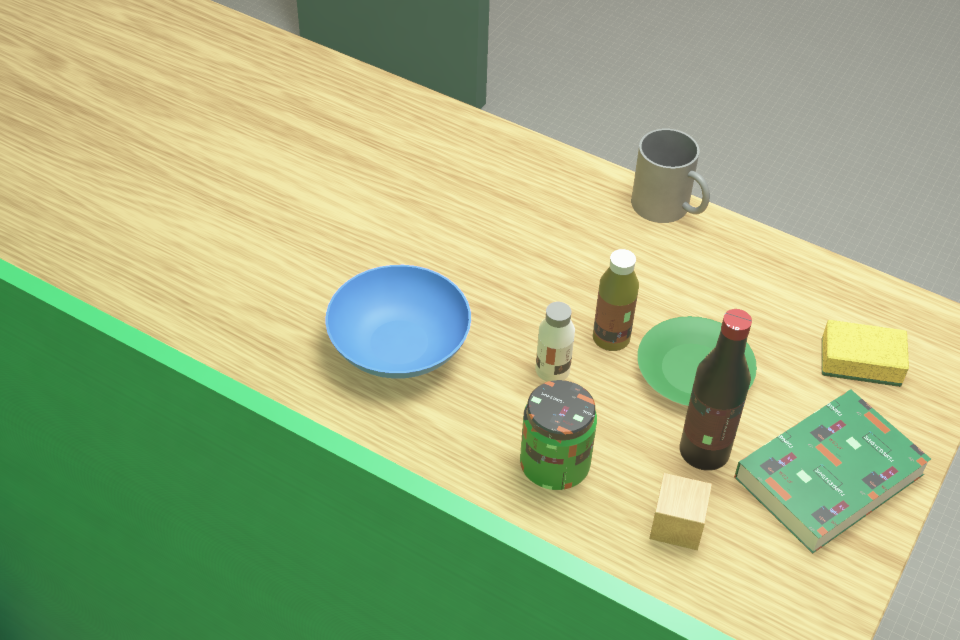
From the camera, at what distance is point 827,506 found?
1.486m

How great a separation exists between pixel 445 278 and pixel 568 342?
19.1 cm

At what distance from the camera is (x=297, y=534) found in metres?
1.337

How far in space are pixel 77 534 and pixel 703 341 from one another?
0.827 metres

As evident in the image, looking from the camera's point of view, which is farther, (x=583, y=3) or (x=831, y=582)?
(x=583, y=3)

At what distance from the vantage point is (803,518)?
4.837ft

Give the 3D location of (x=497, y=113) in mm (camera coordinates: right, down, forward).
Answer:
(45, -528, 3409)

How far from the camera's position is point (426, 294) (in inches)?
66.78

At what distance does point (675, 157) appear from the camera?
6.020 feet

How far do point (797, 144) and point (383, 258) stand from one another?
6.145ft

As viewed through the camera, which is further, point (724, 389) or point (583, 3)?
point (583, 3)

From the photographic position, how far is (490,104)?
11.262ft

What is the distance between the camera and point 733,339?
1.403 meters

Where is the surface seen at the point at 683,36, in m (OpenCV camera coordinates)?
(0.556, -0.775, 3.646)

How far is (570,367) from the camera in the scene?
1.638 m

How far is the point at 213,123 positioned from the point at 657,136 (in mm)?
644

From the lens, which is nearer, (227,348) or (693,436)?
(693,436)
